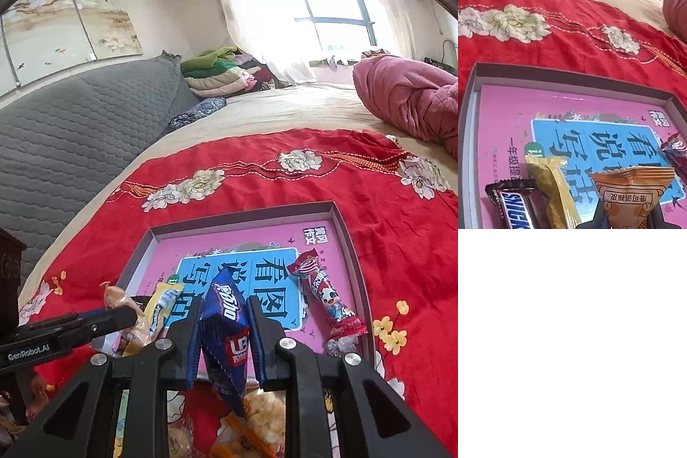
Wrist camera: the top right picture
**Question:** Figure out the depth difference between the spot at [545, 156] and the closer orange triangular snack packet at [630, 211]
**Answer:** Around 11.8 cm.

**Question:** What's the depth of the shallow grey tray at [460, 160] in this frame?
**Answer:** Around 15.7 cm.

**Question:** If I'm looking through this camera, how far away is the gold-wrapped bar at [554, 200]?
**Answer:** Around 15.4 cm.

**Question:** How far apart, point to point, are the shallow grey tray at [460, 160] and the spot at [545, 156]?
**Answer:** Around 8.2 cm.

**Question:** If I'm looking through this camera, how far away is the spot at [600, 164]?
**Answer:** Around 22.3 cm.

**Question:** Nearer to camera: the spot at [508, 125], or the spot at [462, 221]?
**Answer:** The spot at [462, 221].

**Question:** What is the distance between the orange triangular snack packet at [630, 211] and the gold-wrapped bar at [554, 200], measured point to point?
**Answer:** Around 7.6 cm.

